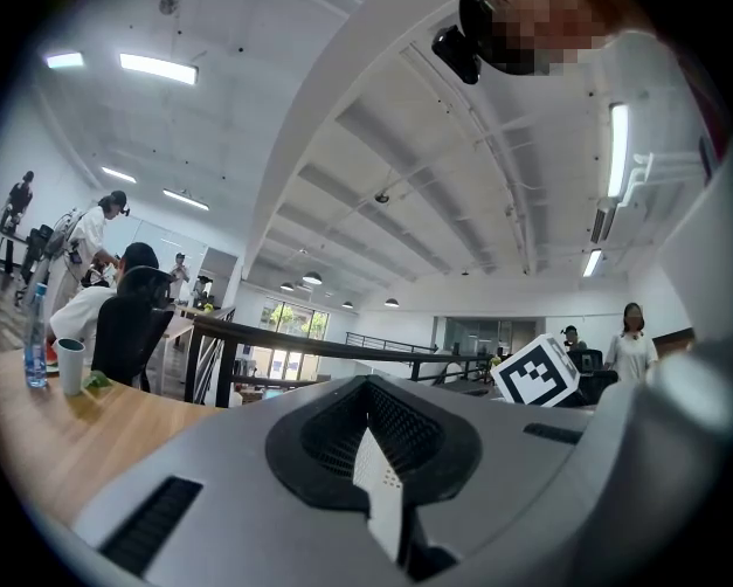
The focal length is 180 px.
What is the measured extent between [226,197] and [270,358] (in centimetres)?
640.0

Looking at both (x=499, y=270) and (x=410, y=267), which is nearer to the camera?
(x=499, y=270)

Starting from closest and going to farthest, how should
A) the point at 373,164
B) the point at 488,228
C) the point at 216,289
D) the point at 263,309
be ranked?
the point at 373,164 < the point at 488,228 < the point at 216,289 < the point at 263,309

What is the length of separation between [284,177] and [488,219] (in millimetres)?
3652

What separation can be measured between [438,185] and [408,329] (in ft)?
16.13

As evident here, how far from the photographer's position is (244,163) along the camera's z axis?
2.60 meters

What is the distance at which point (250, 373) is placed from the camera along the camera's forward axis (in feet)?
21.32

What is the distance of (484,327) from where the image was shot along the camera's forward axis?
527.4 centimetres

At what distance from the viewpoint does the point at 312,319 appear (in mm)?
6743

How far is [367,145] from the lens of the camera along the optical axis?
6.541ft

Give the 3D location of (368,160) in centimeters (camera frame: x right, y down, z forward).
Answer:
(3.9, -218.5, 250.6)

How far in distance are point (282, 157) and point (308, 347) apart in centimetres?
131.6

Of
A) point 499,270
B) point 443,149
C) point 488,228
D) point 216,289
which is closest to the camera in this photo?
point 443,149

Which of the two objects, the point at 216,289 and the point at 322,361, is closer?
the point at 216,289

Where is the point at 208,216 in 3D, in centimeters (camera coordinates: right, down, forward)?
(-427.1, -206.9, 361.7)

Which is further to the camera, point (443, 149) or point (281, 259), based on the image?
point (281, 259)

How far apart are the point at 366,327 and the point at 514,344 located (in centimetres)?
558.8

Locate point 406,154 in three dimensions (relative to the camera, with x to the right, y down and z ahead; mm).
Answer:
(594, -2072, 2210)

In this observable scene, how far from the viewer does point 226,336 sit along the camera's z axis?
0.65 metres

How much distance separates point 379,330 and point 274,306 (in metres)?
4.21

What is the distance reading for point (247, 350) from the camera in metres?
6.61

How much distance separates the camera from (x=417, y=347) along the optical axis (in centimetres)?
593.7

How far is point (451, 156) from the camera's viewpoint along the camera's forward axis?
2.01 meters
